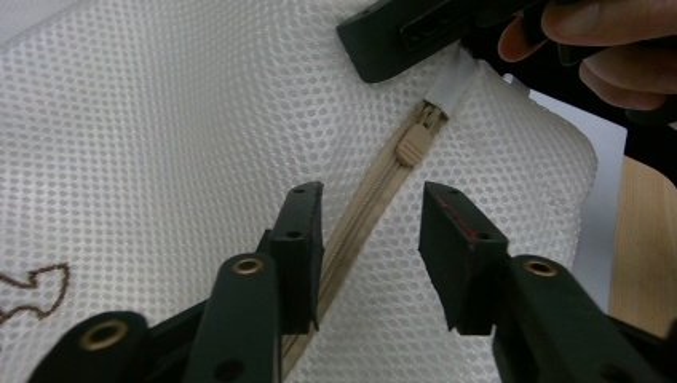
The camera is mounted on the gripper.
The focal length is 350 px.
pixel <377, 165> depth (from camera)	5.6 inches
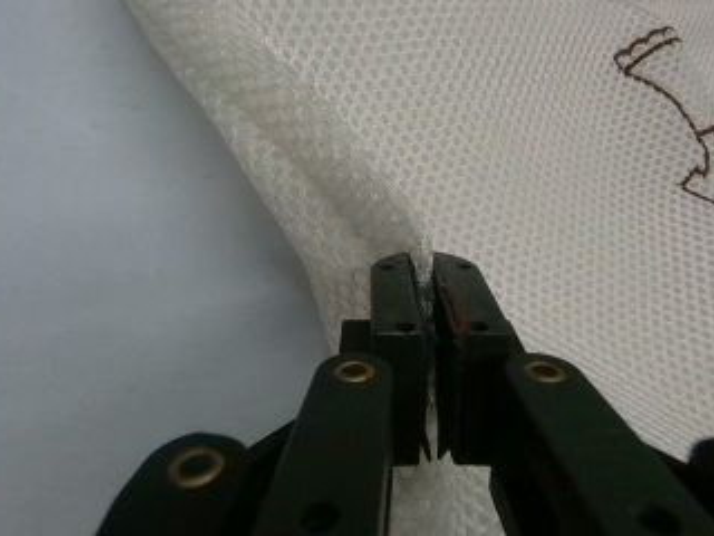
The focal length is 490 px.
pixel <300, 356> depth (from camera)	5.0 inches
